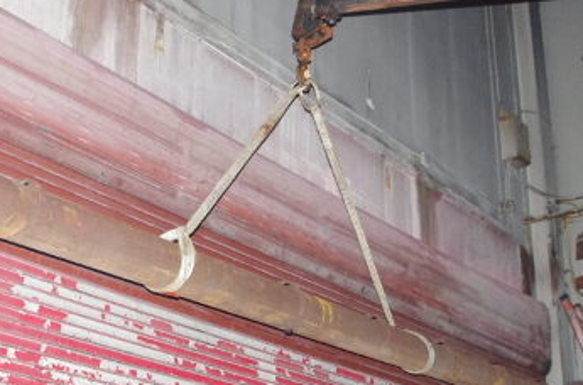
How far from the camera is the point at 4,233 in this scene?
11.9 ft

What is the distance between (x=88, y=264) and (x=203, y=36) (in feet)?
7.66

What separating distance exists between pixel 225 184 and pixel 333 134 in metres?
2.39

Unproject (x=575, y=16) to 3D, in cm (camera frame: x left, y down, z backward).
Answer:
(-326, -202, -1028)

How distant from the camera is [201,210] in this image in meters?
4.39

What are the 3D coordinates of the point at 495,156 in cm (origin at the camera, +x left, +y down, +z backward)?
(-216, -38, -936)

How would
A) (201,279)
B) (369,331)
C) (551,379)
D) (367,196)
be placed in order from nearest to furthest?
(201,279), (369,331), (367,196), (551,379)

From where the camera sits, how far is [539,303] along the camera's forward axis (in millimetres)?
8930

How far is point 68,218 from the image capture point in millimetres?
3752

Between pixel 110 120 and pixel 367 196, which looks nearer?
pixel 110 120

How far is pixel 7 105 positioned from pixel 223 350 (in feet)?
6.28

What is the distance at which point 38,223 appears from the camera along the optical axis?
365 cm

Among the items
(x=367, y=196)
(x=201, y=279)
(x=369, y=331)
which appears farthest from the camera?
(x=367, y=196)

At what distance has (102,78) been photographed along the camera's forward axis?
15.8ft

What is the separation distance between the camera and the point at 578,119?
388 inches

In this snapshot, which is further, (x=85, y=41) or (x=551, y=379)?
(x=551, y=379)

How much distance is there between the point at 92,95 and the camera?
472cm

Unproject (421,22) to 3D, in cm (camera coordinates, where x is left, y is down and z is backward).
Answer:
(-125, -163, -858)

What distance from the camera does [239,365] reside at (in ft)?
17.2

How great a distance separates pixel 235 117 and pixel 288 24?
116cm

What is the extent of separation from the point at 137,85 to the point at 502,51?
6068 millimetres

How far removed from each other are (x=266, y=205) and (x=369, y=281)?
1.26 m
